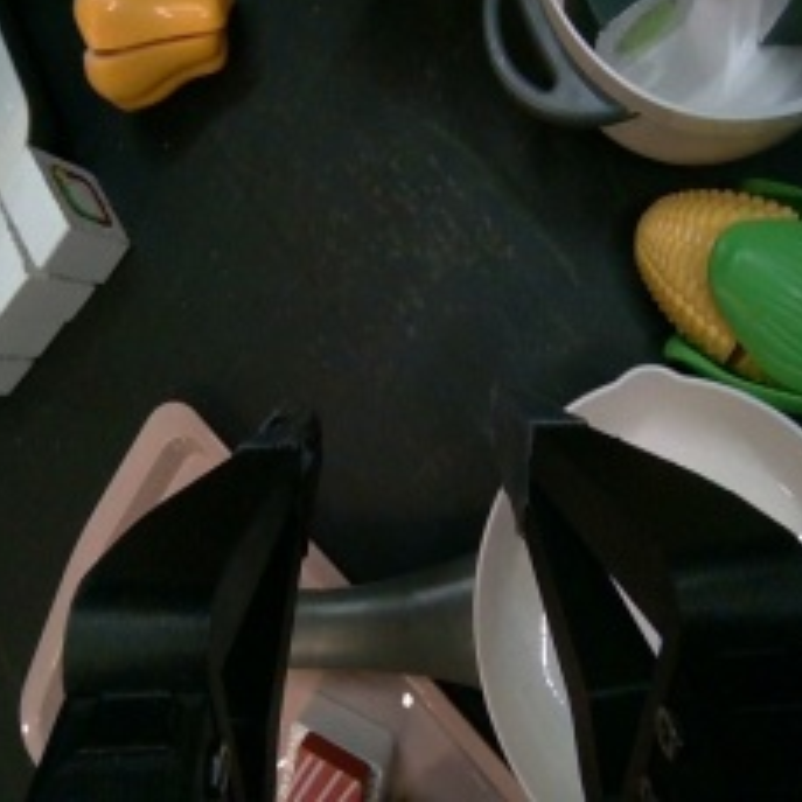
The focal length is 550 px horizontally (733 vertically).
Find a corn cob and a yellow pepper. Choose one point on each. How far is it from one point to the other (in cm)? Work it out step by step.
Corn cob: at (730, 257), depth ≈ 15.2 cm
Yellow pepper: at (148, 19), depth ≈ 22.8 cm
Difference across the image ≈ 21.1 cm
Depth difference = 22.8 − 15.2 = 7.6 cm
Straight-line distance = √(difference across the image² + depth difference²) = √(21.1² + 7.6²) = 22.4 cm
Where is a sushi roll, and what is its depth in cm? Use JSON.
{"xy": [75, 211], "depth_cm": 24.5}
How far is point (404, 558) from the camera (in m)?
0.22
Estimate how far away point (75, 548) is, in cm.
25.2
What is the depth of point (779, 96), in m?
0.18
